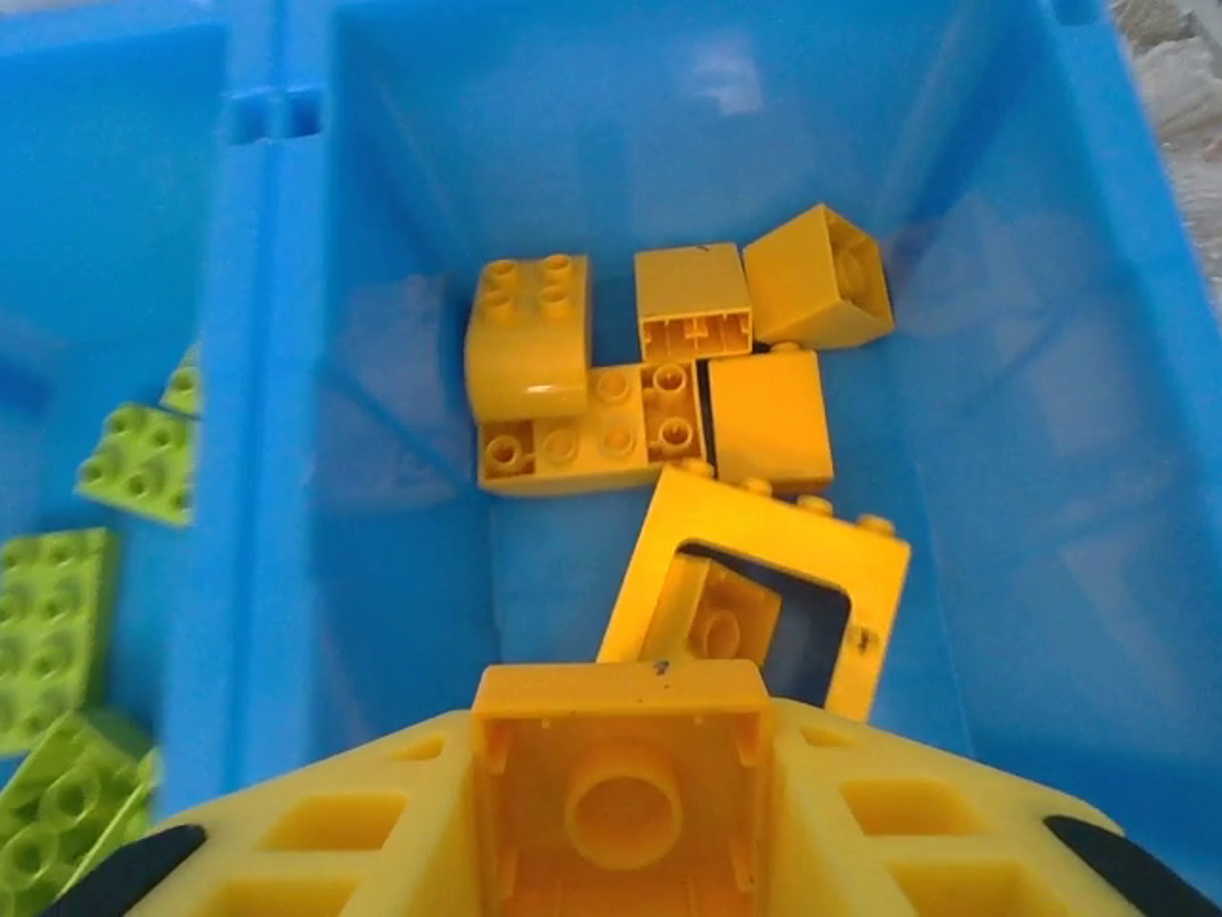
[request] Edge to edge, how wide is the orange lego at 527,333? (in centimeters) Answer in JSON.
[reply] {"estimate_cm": 3.3}
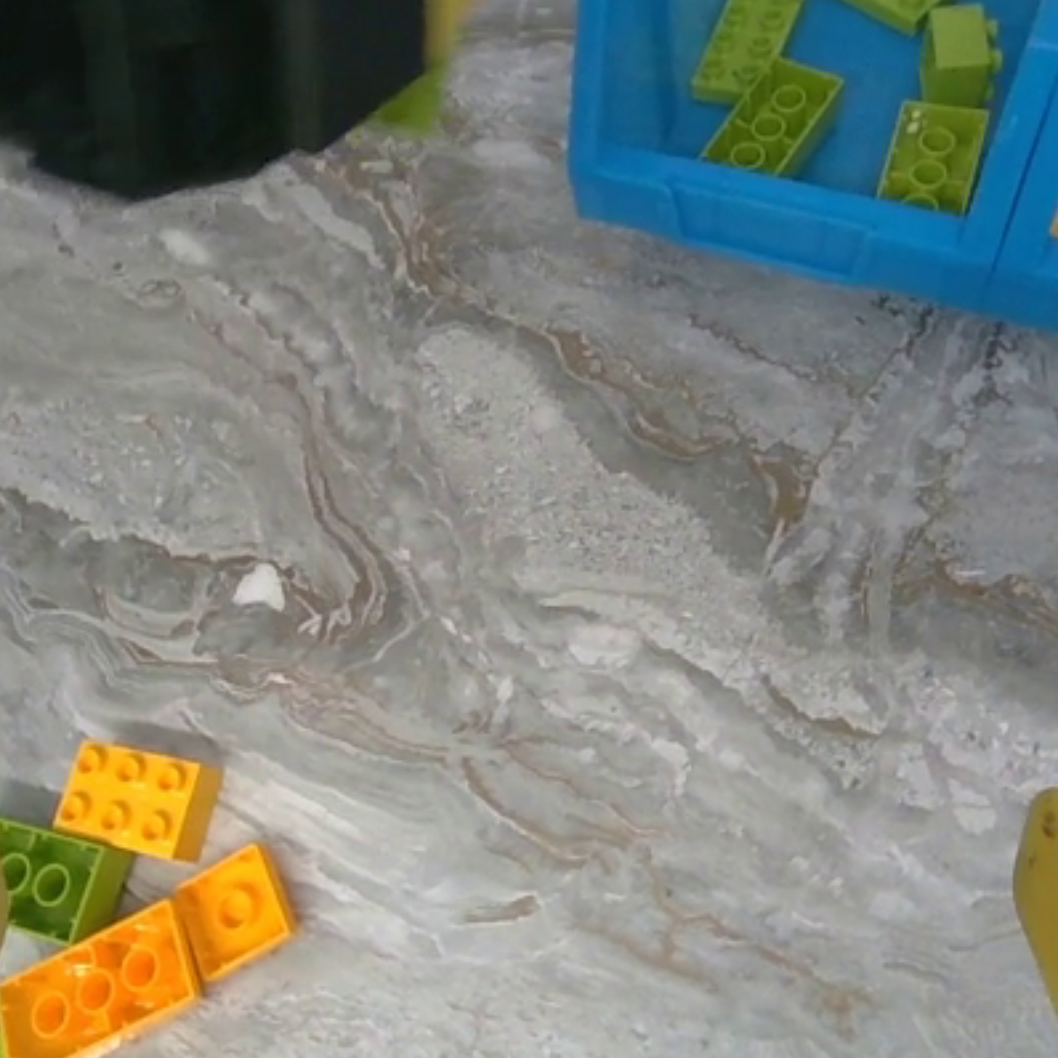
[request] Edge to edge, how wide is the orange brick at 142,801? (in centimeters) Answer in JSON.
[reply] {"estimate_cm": 3.1}
